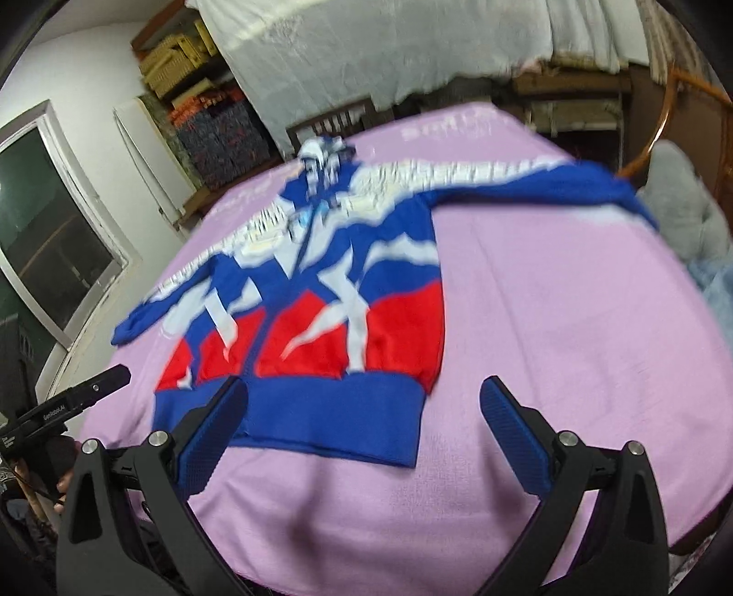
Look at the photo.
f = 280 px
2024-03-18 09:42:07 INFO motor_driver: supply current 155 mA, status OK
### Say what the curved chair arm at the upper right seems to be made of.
Brown wood

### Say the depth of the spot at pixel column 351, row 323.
20.7 centimetres or so.

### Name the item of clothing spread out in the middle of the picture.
A long-sleeved jacket

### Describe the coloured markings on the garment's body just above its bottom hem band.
It has red areas crossed by jagged white streaks.

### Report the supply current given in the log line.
155 mA

